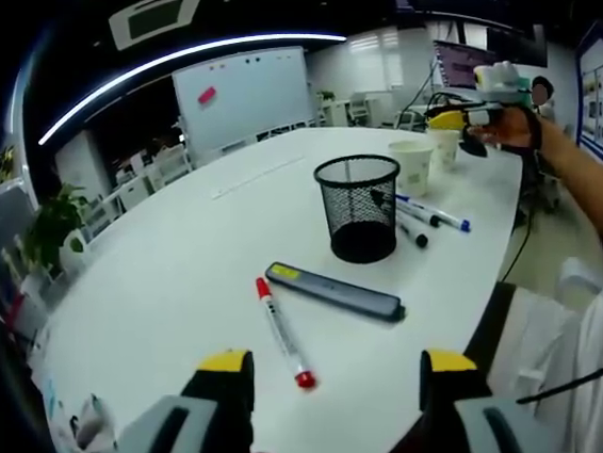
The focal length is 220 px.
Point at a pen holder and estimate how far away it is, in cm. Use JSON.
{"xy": [362, 224], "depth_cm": 21.7}
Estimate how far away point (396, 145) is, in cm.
33.9
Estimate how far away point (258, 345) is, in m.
0.183
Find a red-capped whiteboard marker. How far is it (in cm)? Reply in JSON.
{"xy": [303, 374], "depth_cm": 14.7}
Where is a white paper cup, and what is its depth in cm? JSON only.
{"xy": [411, 155], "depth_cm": 29.9}
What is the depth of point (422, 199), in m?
0.342
